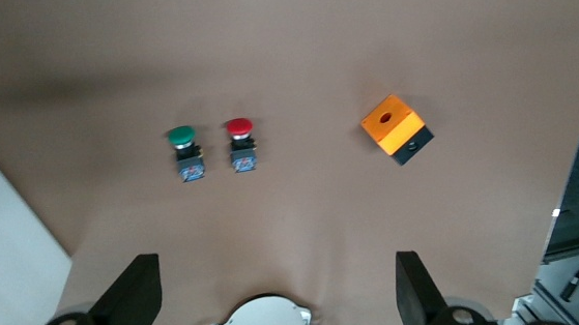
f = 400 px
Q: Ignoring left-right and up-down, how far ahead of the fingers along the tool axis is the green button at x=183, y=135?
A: Approximately 41.6 centimetres.
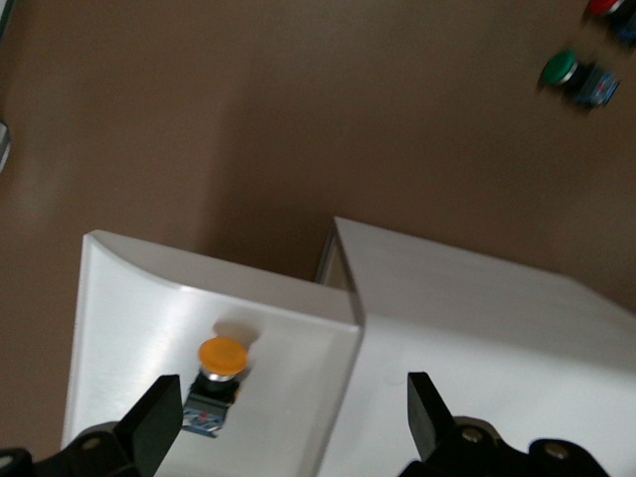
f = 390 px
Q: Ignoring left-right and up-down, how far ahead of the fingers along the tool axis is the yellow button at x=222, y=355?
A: Approximately 13.4 centimetres.
